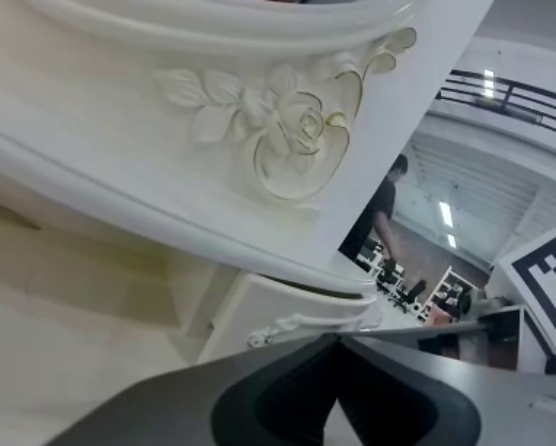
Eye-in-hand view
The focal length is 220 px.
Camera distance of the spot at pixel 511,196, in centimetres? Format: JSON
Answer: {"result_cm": 191.1}
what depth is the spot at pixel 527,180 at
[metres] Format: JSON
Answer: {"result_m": 1.400}
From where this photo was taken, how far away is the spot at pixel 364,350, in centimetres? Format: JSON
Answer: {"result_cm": 7.9}
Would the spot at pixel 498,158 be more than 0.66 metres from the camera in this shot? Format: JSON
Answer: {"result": true}
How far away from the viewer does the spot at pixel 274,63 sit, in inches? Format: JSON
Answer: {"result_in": 7.3}
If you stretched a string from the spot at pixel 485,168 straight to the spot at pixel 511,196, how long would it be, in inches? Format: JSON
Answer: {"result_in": 26.5}
